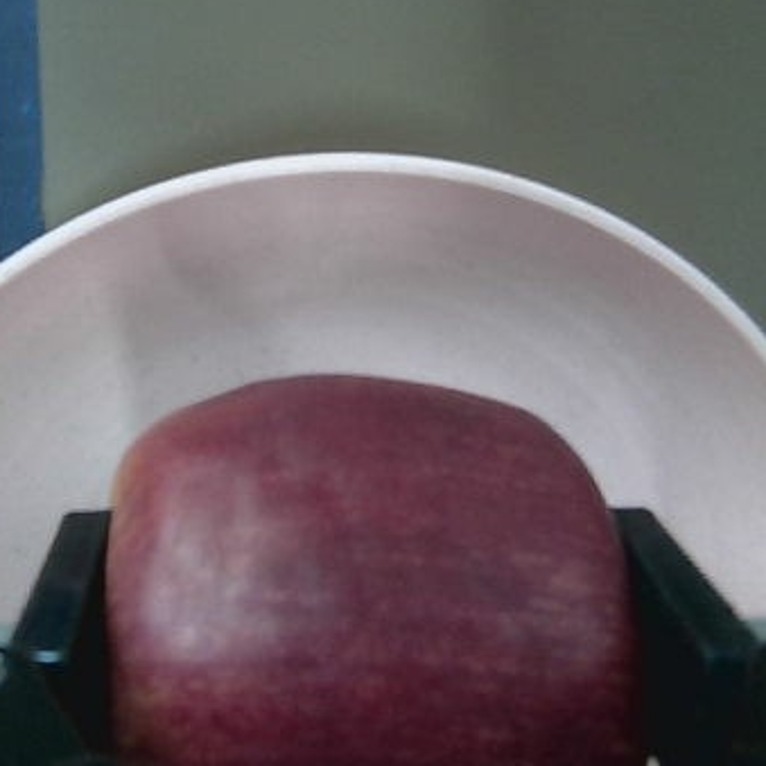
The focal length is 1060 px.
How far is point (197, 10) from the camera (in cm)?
19.4
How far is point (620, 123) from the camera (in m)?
0.203
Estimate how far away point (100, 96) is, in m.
0.196
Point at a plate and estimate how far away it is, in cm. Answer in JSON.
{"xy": [471, 279], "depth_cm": 19.2}
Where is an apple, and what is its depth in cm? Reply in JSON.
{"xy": [369, 624], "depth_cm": 11.9}
